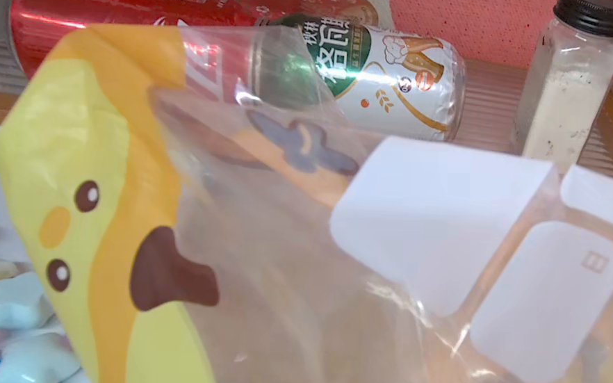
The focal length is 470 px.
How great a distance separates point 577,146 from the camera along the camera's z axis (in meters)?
0.278

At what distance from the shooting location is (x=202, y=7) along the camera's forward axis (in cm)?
29.2

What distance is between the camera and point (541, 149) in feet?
0.941

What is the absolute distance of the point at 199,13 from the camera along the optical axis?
11.31 inches

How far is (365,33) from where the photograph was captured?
28.2 cm
